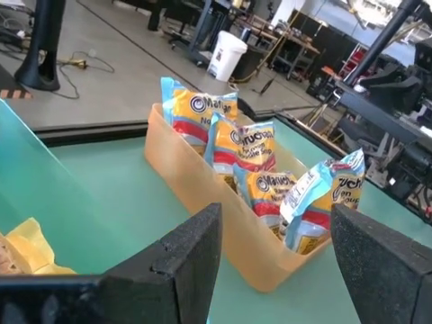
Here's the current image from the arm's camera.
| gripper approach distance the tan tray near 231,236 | 15.2 cm |
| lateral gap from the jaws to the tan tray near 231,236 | left: 3.0 cm |
